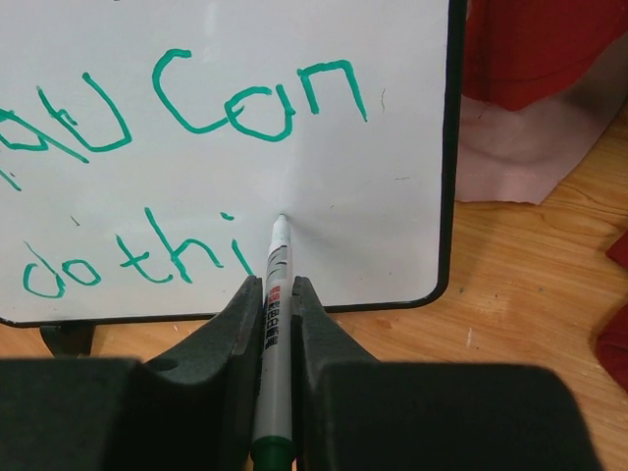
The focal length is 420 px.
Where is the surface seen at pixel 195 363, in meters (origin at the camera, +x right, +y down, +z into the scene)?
(-0.021, 0.023, 0.074)

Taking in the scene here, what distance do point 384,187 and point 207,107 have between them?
0.088m

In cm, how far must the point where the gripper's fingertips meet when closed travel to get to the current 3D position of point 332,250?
8.2

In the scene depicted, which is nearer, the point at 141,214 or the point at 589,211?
the point at 141,214

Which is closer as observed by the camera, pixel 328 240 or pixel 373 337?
pixel 328 240

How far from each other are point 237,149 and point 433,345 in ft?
0.543

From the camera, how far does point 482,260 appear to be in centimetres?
27.1

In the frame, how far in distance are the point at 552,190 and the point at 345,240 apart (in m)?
0.153

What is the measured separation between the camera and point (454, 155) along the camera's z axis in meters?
0.188

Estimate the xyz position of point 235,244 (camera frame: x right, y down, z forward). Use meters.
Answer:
(-0.043, 0.005, 0.228)

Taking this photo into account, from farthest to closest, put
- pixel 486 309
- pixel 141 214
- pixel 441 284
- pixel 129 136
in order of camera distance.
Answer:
pixel 486 309 > pixel 441 284 > pixel 141 214 > pixel 129 136

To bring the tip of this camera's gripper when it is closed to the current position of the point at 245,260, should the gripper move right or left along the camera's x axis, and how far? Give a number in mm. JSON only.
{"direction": "left", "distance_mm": 26}

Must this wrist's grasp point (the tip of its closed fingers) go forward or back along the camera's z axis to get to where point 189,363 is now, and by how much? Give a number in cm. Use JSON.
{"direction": "back", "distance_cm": 7.5}

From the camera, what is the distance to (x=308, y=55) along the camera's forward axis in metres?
0.163

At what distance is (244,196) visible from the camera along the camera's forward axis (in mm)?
207

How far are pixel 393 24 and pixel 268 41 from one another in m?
0.047

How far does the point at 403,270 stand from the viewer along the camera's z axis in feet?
0.765

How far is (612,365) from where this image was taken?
236mm

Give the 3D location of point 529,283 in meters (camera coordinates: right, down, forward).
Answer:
(0.132, 0.029, 0.262)

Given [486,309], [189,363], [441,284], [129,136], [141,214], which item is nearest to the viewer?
[189,363]

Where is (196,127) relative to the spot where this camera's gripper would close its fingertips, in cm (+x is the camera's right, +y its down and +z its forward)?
(-4.0, -6.7, 3.5)

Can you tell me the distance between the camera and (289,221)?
21.6cm

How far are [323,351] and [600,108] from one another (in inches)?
11.43

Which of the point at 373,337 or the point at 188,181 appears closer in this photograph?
the point at 188,181

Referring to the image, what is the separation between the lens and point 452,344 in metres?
0.257

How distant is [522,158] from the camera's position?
271mm
